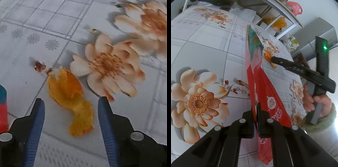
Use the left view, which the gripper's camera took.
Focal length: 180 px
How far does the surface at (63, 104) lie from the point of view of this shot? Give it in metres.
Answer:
0.145 m.
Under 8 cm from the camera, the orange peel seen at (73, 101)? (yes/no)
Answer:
No.
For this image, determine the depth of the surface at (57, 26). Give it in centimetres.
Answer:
18.5 cm.
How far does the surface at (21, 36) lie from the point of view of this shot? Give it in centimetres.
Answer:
18.0 cm.
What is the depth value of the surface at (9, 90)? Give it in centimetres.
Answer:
15.2 cm.
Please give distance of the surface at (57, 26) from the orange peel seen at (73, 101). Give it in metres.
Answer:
0.089 m.
